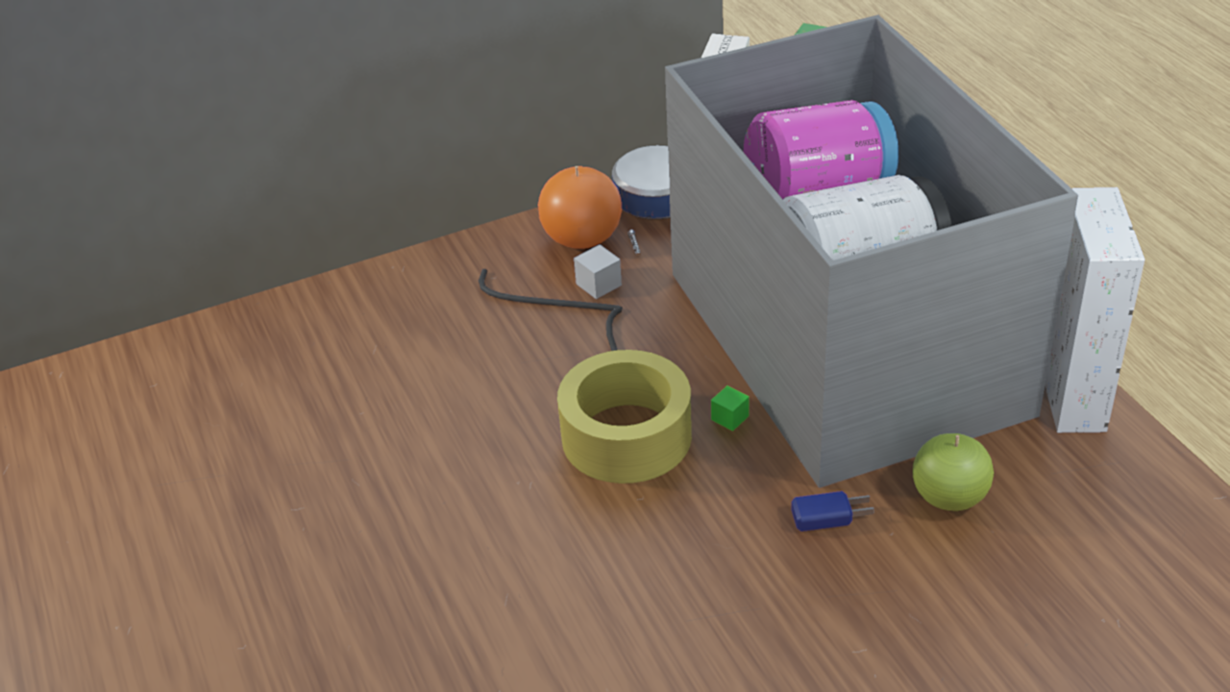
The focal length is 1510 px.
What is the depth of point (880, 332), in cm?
110.1
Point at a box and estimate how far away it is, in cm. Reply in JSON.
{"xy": [1094, 312], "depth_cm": 113.4}
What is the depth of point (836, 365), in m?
1.105
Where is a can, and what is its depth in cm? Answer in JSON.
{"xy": [644, 183], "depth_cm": 145.5}
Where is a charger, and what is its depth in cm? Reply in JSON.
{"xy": [826, 510], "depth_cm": 114.4}
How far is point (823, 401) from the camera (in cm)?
112.4
